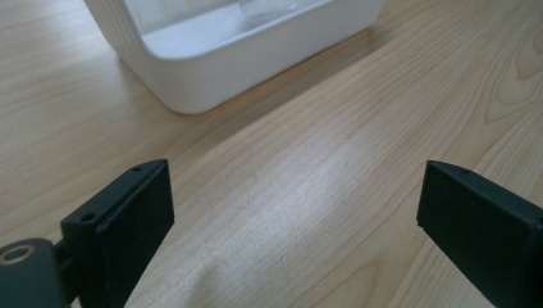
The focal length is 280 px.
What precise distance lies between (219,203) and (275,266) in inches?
1.72

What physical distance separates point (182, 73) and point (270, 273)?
11.0 centimetres

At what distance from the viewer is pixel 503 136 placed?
187 mm

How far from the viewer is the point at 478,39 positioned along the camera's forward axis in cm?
26.3

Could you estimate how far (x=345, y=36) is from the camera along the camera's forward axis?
233 mm

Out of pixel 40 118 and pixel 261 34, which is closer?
pixel 261 34

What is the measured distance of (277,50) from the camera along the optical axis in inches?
7.15

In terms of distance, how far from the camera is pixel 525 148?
181mm

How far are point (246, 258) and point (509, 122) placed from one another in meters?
0.204

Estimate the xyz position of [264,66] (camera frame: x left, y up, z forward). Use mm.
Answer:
(5, 59, 185)

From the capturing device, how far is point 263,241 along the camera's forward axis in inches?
5.41

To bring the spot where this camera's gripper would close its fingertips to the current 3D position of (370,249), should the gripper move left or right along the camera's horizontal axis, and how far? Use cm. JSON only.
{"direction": "right", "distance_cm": 3.9}

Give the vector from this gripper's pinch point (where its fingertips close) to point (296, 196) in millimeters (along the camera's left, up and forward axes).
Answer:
(-4, -16, 39)

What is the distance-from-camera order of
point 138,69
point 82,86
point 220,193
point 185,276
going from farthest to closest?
point 82,86, point 138,69, point 220,193, point 185,276

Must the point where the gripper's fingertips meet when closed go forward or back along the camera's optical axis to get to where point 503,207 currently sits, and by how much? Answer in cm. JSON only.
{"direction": "back", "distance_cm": 4.9}

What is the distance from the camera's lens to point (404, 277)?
129 millimetres

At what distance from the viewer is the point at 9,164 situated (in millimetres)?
158

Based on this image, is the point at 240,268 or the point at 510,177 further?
the point at 510,177

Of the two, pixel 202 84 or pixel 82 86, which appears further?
pixel 82 86

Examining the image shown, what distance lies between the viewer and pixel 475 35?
267 millimetres

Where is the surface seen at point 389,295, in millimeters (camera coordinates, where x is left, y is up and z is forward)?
(-53, -64, 125)

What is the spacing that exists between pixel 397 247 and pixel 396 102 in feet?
0.360

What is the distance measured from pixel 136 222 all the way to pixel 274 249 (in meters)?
0.078

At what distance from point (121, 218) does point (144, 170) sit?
2.1 centimetres

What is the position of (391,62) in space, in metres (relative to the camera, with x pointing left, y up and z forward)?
(-0.100, 0.077, 0.233)

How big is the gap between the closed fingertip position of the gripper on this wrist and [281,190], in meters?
0.043

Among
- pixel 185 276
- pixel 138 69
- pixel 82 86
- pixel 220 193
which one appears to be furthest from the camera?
pixel 82 86
